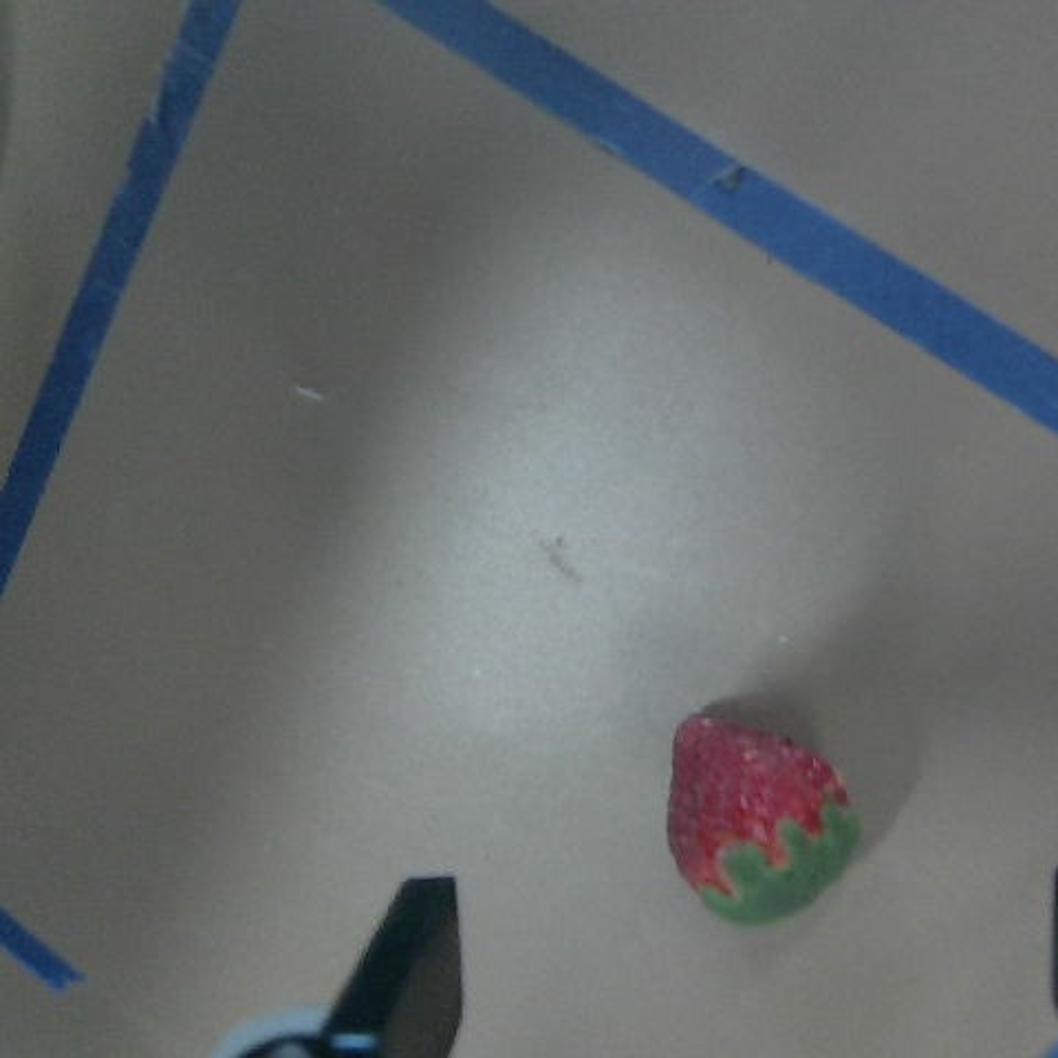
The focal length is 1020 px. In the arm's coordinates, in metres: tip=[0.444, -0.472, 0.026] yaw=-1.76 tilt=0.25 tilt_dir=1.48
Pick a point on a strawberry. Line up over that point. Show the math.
Strawberry: pixel (765, 827)
Spot straight below the gripper: (751, 901)
Error right in the image ≈ 0.003 m
Error up in the image ≈ 0.012 m
Image right, in the arm's axes = (cos(yaw), sin(yaw)) = (cos(-1.76), sin(-1.76)) = (-0.188, -0.982)
Image up, in the arm's axes = (-sin(yaw), cos(yaw)) = (0.982, -0.188)
Move = error right × image right + error up × image up = 0.003 × (-0.188, -0.982) + 0.012 × (0.982, -0.188) = (0.011, -0.005) m
New position = tip + move = (0.444, -0.472) + (0.011, -0.005) = (0.455, -0.477) m
Length of the move = √(0.011² + (-0.005)²) = 0.012 m
Lined up already (within 0.02 m)? 0.012 < 0.02, so yes
